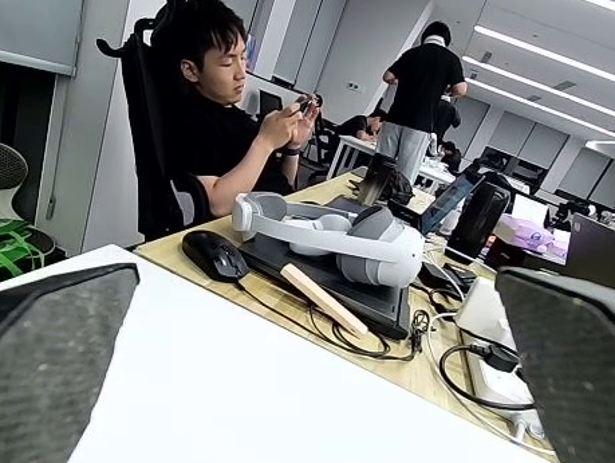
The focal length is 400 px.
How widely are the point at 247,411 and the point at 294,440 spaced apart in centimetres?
4.3

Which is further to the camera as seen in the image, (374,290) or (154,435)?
(374,290)

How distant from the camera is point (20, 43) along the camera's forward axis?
121.1 cm

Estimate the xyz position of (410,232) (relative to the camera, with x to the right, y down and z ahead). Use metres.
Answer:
(0.148, 0.002, 0.578)

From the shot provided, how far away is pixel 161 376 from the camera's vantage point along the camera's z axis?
31.6cm

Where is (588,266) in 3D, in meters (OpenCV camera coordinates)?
(0.623, 0.078, 0.882)

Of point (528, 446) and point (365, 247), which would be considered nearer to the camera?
point (528, 446)

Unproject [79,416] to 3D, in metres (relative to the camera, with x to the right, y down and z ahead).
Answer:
(-0.040, 0.033, 0.071)

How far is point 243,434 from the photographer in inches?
11.33

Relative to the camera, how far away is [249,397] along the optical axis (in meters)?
0.324

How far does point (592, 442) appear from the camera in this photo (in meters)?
0.060

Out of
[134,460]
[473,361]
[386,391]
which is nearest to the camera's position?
[134,460]

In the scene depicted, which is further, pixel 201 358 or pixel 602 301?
pixel 201 358

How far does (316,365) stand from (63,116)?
141.0cm

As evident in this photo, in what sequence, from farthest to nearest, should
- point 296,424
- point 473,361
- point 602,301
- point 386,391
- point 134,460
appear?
point 473,361
point 386,391
point 296,424
point 134,460
point 602,301

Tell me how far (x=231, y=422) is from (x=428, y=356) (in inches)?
11.77

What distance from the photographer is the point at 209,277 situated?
1.643 feet

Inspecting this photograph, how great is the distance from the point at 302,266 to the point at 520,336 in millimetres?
493

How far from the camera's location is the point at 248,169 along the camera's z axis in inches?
40.23

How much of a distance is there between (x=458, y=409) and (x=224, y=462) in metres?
0.272

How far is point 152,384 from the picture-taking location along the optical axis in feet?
0.998

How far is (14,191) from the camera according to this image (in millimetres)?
1500

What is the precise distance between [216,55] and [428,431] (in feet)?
3.182
